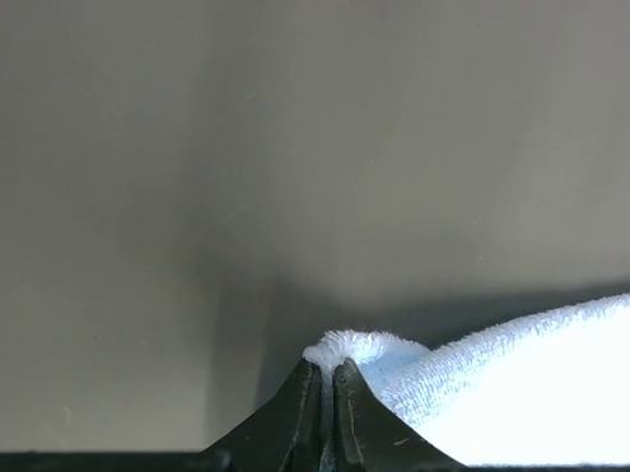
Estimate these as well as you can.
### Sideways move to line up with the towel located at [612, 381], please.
14.4 centimeters to the right

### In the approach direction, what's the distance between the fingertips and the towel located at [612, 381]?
5.1 centimeters

